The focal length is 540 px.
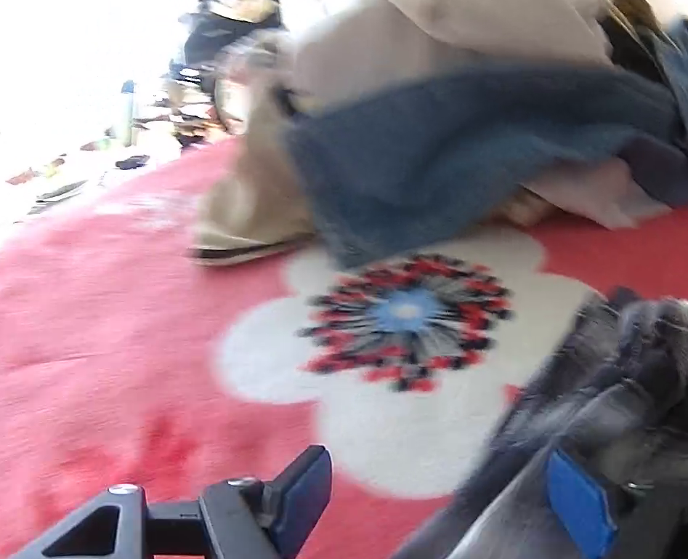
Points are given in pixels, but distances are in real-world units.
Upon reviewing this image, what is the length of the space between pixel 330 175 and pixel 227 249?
0.104 m

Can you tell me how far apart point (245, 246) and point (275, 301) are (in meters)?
0.083

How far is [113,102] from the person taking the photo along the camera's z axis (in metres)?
2.250

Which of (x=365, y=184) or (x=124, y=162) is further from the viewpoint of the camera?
(x=124, y=162)

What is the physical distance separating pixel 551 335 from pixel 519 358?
0.028 m

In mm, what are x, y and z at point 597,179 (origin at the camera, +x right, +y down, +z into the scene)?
(192, -81, 385)

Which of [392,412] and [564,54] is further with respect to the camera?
[564,54]

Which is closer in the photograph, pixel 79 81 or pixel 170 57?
pixel 170 57

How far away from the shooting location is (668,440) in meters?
0.177

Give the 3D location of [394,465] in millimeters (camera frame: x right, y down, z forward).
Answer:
(21, 83, 233)

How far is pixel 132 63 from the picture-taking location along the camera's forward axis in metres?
2.374

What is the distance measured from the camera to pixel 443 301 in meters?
0.334

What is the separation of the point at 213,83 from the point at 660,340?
212.6cm

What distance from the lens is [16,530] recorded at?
0.749 feet

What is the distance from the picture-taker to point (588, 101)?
0.379 meters

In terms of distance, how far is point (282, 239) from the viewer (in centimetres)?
43.7

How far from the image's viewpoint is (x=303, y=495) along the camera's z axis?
4.33 inches
